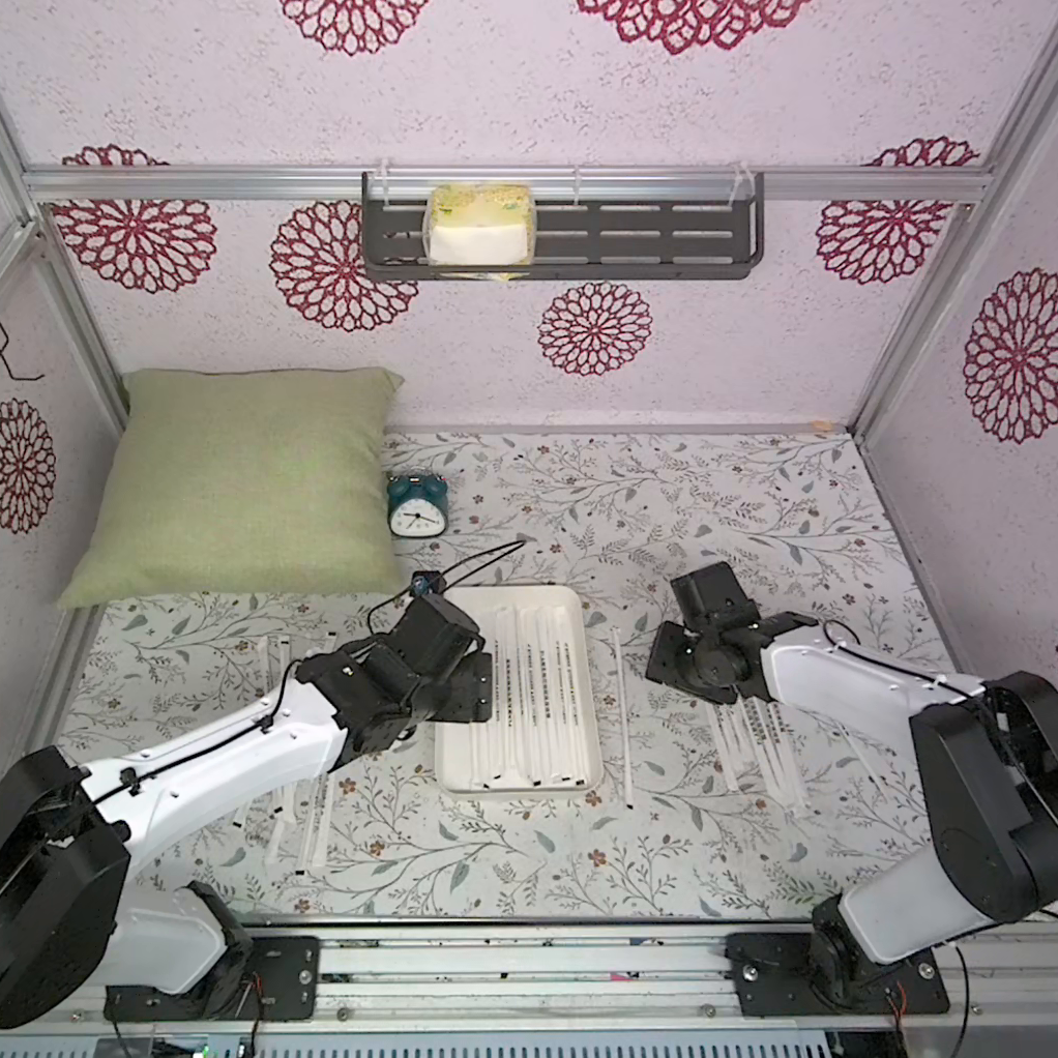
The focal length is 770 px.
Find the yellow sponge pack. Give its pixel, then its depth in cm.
(474, 228), 92.1 cm
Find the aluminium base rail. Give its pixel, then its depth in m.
(375, 981), 0.765 m
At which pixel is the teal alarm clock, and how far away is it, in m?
(418, 505), 1.069 m
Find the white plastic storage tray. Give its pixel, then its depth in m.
(541, 736), 0.914 m
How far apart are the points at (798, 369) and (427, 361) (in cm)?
58.5
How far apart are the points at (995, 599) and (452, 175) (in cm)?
87.7
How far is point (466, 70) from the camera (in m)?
0.873
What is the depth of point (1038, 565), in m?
0.915
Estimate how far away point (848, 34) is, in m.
0.846
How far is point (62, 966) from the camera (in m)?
0.439
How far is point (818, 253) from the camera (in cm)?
106.4
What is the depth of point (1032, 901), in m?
0.444
